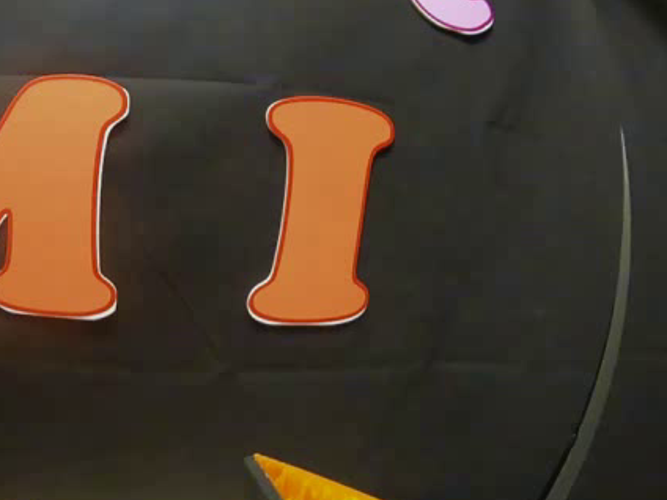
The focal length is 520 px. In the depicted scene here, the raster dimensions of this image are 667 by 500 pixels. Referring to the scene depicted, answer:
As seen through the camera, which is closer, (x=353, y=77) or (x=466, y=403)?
(x=353, y=77)

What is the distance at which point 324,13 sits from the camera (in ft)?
1.898

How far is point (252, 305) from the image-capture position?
1.897ft

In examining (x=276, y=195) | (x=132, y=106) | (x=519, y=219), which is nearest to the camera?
(x=132, y=106)

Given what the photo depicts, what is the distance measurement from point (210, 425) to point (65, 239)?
330 mm

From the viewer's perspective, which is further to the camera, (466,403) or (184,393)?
(466,403)

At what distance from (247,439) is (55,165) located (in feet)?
1.531

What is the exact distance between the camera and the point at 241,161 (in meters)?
0.543

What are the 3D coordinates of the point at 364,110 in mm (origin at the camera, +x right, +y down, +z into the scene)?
(48, -184, 597)

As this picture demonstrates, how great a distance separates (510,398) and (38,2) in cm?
92.5

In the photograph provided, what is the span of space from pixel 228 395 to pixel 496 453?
52.2 cm

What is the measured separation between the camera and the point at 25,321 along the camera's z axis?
0.487 m

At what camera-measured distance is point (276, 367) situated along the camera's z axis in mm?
615

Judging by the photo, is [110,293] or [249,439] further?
[249,439]

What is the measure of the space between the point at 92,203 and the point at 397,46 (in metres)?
0.449

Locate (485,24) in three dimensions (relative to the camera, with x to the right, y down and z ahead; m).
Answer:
(0.273, -0.364, 0.684)

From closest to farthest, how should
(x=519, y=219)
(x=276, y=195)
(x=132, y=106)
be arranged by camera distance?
1. (x=132, y=106)
2. (x=276, y=195)
3. (x=519, y=219)

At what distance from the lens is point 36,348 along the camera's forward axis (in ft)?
1.639

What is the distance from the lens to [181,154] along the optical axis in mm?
517

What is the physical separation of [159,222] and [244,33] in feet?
0.886

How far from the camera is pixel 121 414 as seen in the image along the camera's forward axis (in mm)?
563

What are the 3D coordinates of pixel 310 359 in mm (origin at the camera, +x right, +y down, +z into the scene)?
(-23, 153, 629)

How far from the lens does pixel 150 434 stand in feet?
1.921
